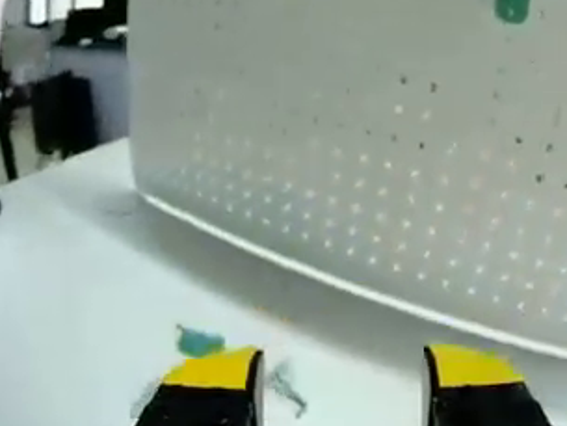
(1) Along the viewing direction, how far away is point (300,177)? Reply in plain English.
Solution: In camera coordinates, point (300,177) has a depth of 39.5 centimeters.
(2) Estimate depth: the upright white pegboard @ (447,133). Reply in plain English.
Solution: The distance from the camera to the upright white pegboard @ (447,133) is 29.6 centimeters.
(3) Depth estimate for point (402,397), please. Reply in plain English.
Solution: From the viewpoint of this photo, point (402,397) is 29.8 centimeters away.
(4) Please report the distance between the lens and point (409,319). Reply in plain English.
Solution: The range from the camera to point (409,319) is 38.0 centimeters.
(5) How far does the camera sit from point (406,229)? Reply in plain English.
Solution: Along the camera's viewing axis, point (406,229) is 35.3 centimeters out.
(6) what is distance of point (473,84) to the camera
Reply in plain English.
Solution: The camera sees point (473,84) at a depth of 26.8 centimeters.
